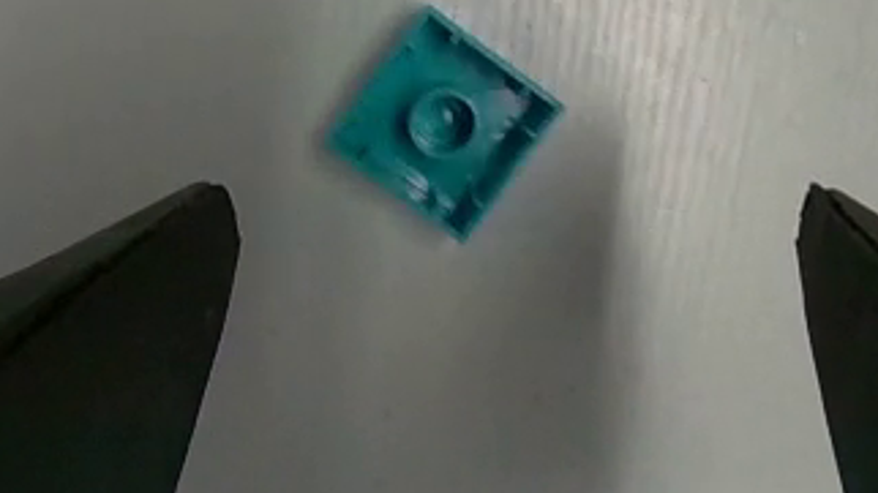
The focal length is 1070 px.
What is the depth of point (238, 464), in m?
0.214
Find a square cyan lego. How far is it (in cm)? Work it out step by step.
Pixel: (445, 118)
Opposite edges: (392, 192), (494, 54)
Span in pixels = sqrt((494 - 392)**2 + (192 - 54)**2) = 172 px
True span ~ 3.1 cm
Depth = focal length * true span / span in pixels = 1070 * 3.1 / 172 = 19.3 cm
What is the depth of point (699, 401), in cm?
22.7
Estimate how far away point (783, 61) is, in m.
0.226
